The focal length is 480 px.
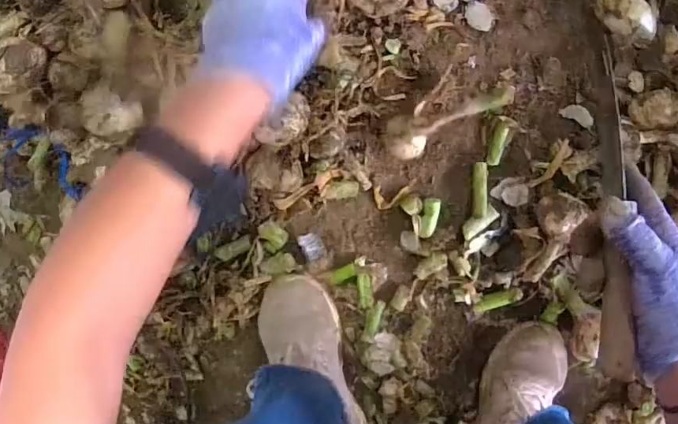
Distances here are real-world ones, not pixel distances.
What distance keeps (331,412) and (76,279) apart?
0.286 m

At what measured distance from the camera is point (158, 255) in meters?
0.270

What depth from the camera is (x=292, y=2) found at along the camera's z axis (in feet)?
1.017

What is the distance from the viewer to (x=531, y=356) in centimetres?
48.6

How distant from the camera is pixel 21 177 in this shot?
598 millimetres

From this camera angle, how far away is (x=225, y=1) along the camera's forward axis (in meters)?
0.314

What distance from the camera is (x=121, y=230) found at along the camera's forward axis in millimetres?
249

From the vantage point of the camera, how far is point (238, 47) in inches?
11.95

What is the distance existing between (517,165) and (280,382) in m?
0.322

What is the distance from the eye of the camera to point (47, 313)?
21.8cm

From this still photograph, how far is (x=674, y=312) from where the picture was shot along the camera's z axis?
23.7cm

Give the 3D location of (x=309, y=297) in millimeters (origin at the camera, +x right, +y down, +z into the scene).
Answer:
(-32, 94, 524)

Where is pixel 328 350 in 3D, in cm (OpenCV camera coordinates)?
(-1.0, 14.7, 49.8)

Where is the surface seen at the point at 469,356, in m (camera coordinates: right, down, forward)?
(0.157, 0.169, 0.544)

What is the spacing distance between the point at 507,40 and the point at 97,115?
409 mm
